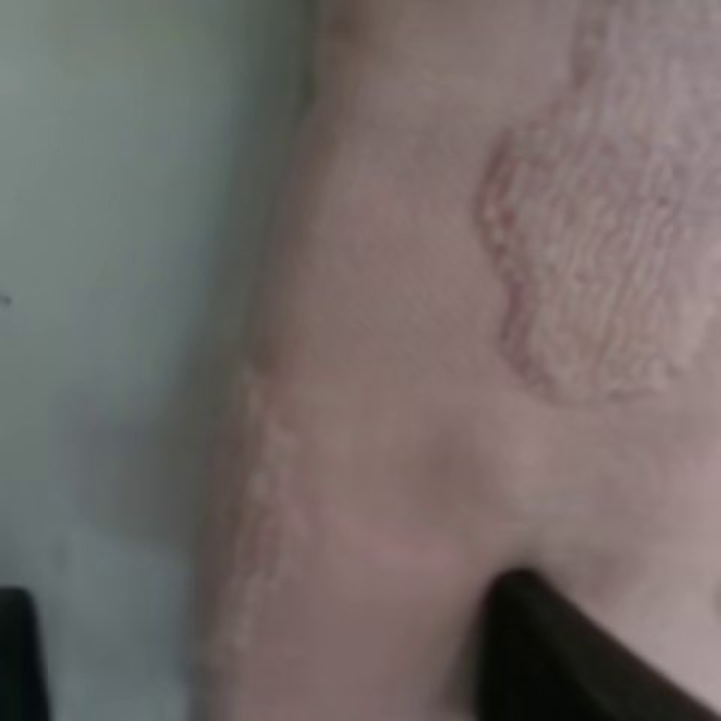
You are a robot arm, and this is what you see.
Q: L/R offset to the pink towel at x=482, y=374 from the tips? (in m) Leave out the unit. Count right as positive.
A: 0.023
